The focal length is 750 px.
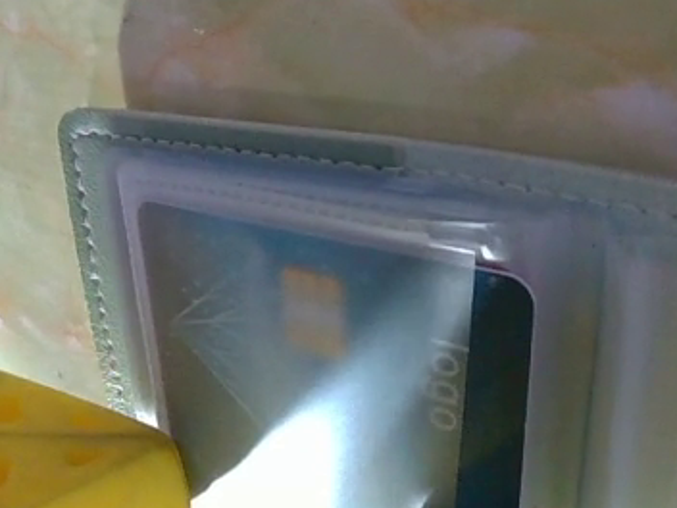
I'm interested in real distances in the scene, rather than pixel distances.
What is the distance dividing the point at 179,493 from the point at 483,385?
0.056 metres

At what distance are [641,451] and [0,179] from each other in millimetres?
124

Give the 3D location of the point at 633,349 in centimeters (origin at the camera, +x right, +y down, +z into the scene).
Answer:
(2.9, 0.9, 7.3)

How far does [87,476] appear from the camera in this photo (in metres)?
0.098

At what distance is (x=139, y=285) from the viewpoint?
10.8cm

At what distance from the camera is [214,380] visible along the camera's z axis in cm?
10.4

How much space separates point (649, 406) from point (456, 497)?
0.025m

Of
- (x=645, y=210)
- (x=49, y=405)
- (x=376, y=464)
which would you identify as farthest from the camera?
(x=49, y=405)

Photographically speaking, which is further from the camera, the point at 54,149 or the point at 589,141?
the point at 54,149

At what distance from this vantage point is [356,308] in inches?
3.36

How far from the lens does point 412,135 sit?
87mm

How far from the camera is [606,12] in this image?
7.0 cm

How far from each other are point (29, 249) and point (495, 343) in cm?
10.5

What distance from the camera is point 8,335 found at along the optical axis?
0.541 feet

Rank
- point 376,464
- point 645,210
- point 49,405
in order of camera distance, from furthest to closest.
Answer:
point 49,405
point 376,464
point 645,210

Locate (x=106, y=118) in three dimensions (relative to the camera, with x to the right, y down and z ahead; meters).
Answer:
(-0.036, -0.021, 0.118)

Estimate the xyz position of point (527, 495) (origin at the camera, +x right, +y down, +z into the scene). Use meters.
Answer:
(0.021, 0.026, 0.081)

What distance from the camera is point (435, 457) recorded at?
86 mm

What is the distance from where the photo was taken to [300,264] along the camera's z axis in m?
0.088

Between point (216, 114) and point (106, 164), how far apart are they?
0.017m

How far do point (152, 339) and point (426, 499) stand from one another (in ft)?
0.151

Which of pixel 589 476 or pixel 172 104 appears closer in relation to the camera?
pixel 589 476

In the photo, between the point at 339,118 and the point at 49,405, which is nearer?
the point at 339,118
